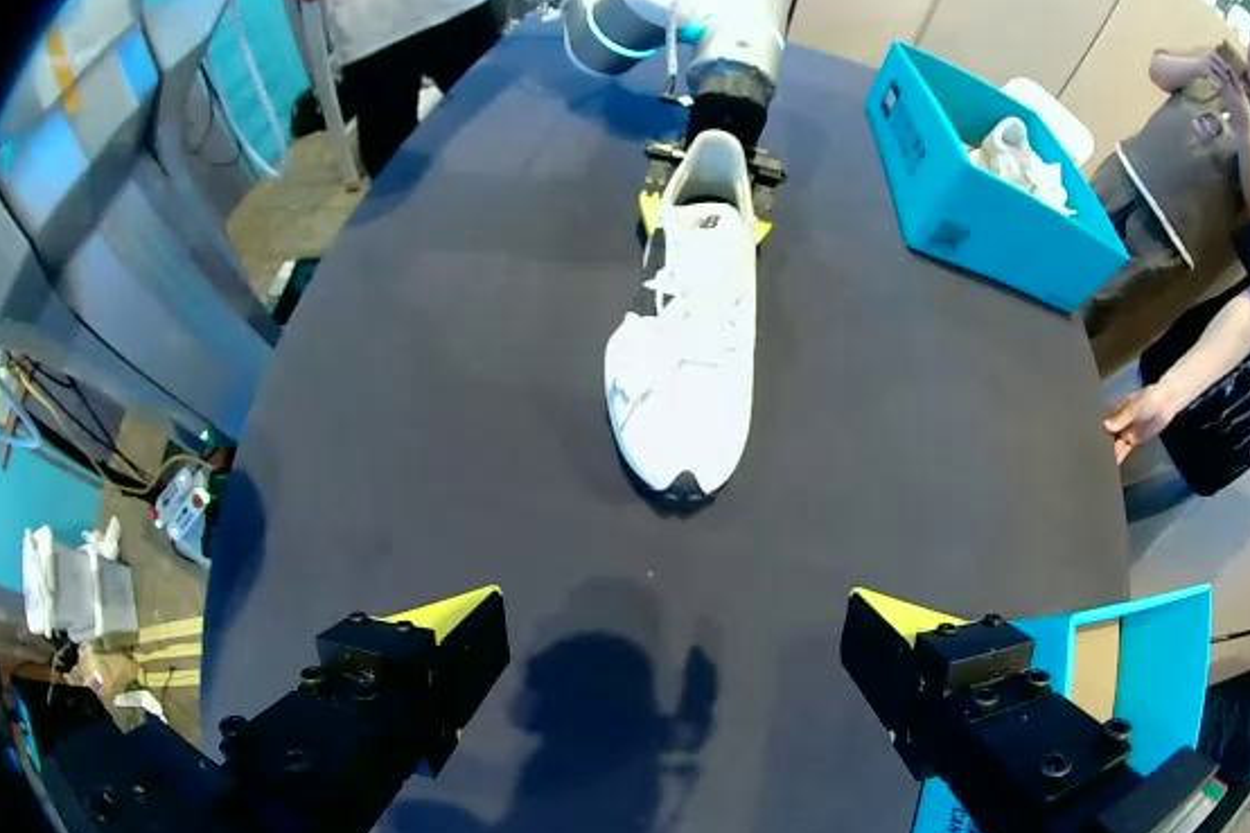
width of the white shoe located at (x=682, y=348) in scene (cm): 9.2
